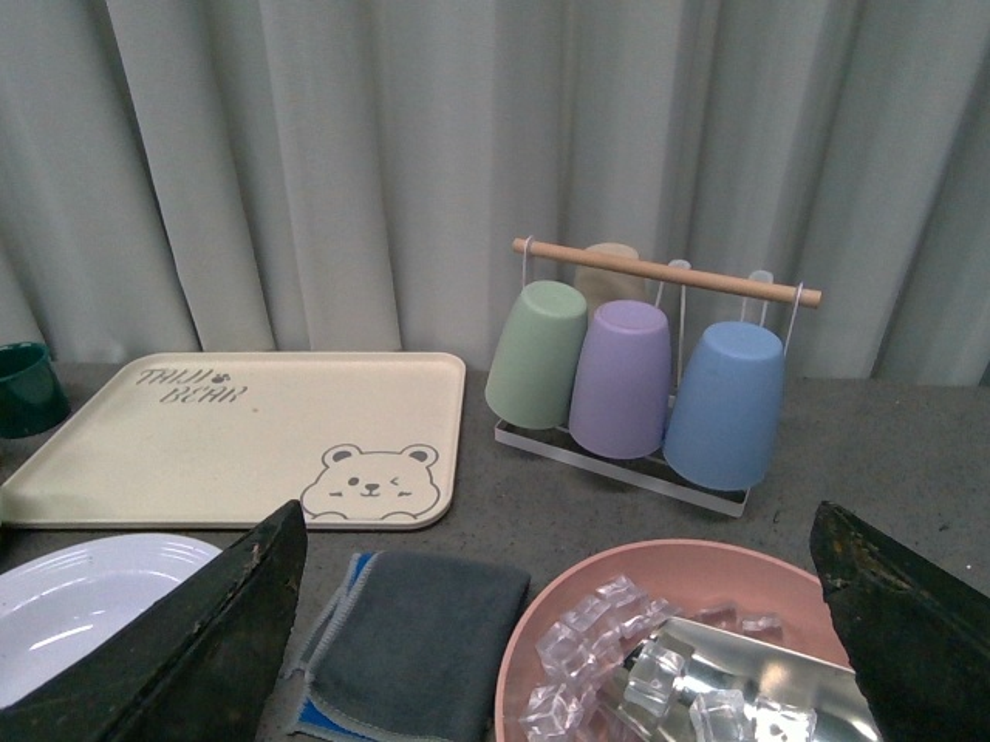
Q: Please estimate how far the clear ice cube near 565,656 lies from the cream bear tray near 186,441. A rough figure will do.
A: 0.44 m
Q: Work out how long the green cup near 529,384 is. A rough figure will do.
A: 0.12 m
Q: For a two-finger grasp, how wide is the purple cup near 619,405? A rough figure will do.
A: 0.07 m
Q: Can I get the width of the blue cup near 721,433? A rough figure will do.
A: 0.07 m
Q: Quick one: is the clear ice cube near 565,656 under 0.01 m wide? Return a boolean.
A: false
